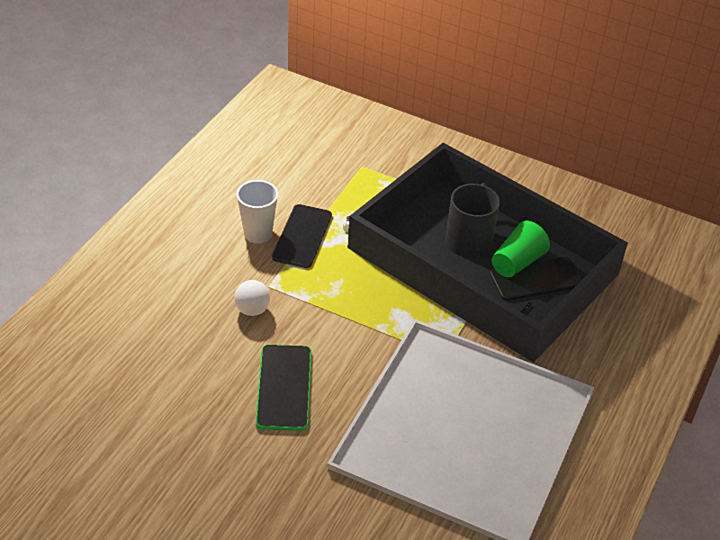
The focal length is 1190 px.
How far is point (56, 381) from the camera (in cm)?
178.6
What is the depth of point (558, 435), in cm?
175.3
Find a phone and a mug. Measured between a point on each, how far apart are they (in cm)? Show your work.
Phone: pixel (283, 388), depth ≈ 178.6 cm
Mug: pixel (470, 228), depth ≈ 195.8 cm
Offset in the image plane ≈ 38.6 cm
Depth offset = 195.8 - 178.6 = 17.2 cm
Total distance = √(offset in the image plane² + depth offset²) = √(38.6² + 17.2²) = 42.3 cm
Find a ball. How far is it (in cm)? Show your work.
Pixel: (252, 298)
Edges: (240, 285), (264, 310)
Size in pixels = √((264 - 240)² + (310 - 285)²) = 35 px
True size ≈ 5.5 cm
Depth = focal length · true size / size in pixels = 1190 · 5.5 / 35 = 187.0 cm
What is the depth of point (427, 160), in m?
2.07
